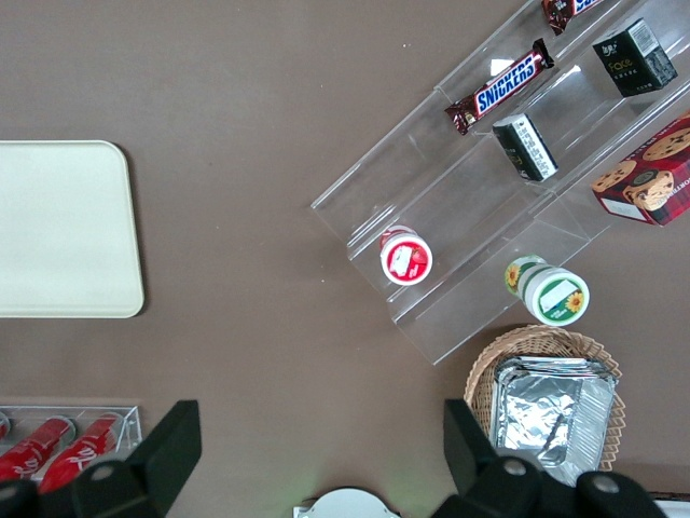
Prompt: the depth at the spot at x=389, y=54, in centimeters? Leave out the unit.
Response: 53.9

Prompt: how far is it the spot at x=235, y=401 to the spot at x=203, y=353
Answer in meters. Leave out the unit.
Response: 0.093

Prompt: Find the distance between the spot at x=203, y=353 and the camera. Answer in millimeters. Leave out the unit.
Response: 650

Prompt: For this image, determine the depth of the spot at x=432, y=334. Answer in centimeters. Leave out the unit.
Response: 58.1

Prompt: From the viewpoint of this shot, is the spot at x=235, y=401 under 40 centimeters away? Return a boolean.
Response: false

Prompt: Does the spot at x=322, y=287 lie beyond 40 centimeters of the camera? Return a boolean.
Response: true

